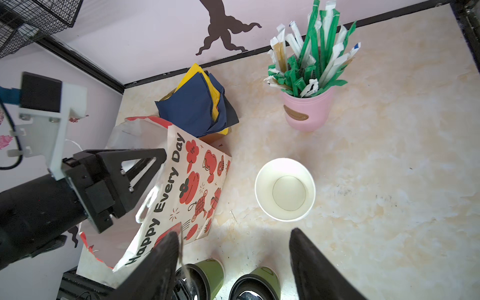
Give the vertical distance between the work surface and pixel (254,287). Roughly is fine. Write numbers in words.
twelve centimetres
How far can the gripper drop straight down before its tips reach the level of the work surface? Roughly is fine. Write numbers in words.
thirty-four centimetres
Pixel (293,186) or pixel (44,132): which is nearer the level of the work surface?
pixel (293,186)
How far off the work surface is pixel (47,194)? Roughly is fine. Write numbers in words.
thirty-six centimetres
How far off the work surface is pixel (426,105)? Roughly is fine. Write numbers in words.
zero centimetres
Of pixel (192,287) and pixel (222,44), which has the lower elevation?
pixel (222,44)
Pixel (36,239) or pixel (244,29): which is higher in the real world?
pixel (36,239)
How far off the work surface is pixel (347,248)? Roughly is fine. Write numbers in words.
zero centimetres
